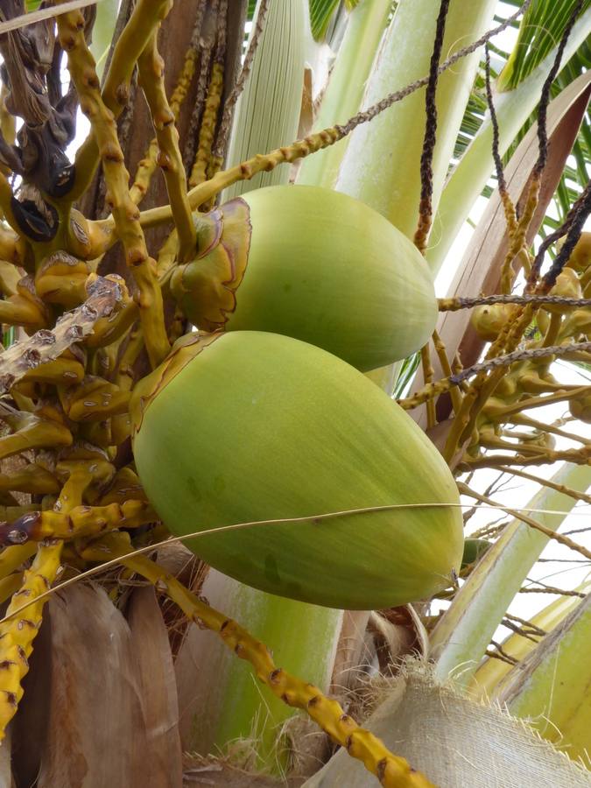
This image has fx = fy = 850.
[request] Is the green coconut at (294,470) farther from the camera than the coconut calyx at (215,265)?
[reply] Nope.
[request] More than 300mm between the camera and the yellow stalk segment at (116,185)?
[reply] Yep.
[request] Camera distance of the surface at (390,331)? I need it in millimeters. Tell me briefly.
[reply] The camera is 623mm from the surface at (390,331).
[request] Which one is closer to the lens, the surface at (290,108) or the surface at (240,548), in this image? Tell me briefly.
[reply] That's the surface at (240,548).
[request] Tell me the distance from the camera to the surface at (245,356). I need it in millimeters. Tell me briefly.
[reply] 516mm, roughly.
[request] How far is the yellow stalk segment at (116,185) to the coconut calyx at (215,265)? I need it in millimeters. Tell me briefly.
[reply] Roughly 103mm in a straight line.
